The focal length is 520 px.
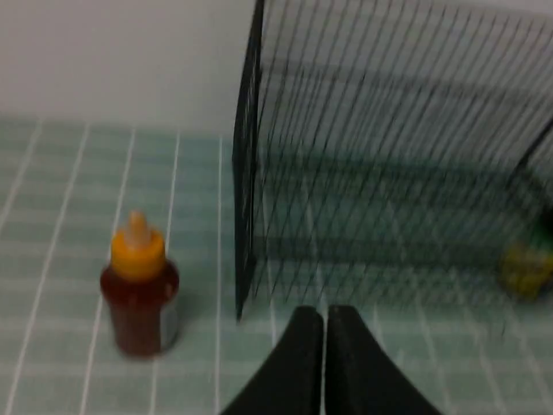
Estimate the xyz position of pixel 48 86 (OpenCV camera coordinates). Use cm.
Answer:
(-23.6, -12.6, 56.6)

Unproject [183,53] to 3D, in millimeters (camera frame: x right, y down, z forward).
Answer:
(-94, -156, 539)

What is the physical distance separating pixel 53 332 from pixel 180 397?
0.359ft

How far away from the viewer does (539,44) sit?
1.791 feet

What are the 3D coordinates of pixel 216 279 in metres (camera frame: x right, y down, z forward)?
(-0.052, 0.064, 0.463)

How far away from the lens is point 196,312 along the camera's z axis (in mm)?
438

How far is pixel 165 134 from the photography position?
58.4 cm

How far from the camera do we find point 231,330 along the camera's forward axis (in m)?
0.43

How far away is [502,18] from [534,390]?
36.2cm

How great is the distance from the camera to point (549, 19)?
52.5 cm

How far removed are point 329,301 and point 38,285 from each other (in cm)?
24.1

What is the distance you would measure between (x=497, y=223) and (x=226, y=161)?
314 mm

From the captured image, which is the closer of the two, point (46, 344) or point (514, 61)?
point (46, 344)

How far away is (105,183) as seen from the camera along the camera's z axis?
0.52m

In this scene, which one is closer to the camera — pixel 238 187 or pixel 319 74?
pixel 238 187

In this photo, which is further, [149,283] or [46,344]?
[46,344]

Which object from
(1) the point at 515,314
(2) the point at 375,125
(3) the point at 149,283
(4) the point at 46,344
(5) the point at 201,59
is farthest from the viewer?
(2) the point at 375,125

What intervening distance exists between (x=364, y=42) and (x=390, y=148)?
149mm

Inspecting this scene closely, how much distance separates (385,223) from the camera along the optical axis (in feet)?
1.79

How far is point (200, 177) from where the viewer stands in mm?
547

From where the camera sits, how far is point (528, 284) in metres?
0.47

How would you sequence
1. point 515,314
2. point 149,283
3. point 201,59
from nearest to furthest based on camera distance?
1. point 149,283
2. point 515,314
3. point 201,59

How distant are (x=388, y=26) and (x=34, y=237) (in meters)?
0.39
